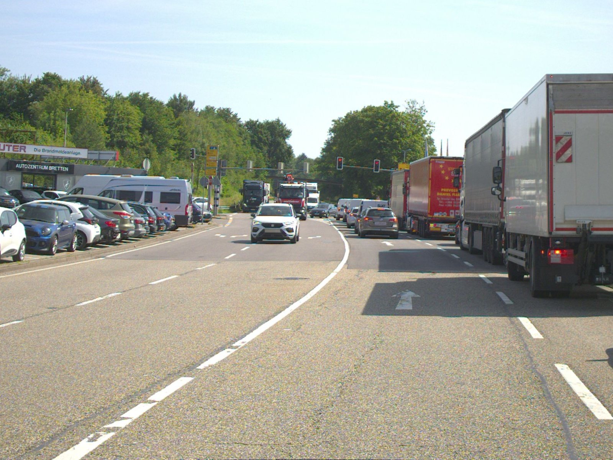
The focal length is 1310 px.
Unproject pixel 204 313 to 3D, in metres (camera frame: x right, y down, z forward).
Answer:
(-1.52, 1.23, 19.46)

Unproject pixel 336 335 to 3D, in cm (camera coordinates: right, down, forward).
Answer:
(37, 128, 1603)

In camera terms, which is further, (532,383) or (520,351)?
(520,351)

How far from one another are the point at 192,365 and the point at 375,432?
164 inches

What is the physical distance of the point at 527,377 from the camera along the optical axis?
12190 mm

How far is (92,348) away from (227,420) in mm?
5146

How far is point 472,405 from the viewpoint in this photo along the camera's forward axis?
10.4m

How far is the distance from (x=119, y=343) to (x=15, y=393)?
4.08 m

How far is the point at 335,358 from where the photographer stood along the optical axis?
44.3 feet

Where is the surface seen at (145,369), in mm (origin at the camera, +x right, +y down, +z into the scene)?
(-1533, 1318, 12507)

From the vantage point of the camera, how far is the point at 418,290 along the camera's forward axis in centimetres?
2493

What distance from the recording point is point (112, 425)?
9.28 metres

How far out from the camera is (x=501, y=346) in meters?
14.9

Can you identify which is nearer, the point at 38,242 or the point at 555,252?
the point at 555,252

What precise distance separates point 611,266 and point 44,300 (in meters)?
9.80

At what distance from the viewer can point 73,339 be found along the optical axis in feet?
50.9

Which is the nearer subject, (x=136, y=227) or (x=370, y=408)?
(x=370, y=408)

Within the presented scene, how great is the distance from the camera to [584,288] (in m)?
22.9

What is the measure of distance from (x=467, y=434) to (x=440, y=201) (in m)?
53.6

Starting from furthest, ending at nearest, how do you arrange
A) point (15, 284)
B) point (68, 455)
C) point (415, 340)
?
point (15, 284) > point (415, 340) > point (68, 455)

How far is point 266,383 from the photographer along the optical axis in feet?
38.0

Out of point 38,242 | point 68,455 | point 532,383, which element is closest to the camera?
point 68,455

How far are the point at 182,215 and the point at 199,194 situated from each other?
19.9ft
